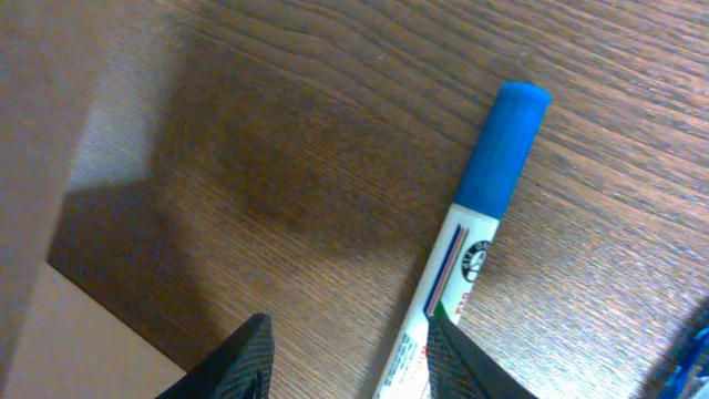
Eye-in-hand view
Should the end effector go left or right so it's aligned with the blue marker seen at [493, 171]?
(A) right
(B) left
A

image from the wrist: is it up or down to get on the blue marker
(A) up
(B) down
A

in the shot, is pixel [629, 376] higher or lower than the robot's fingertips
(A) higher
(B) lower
B

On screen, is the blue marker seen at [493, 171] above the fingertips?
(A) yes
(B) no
A

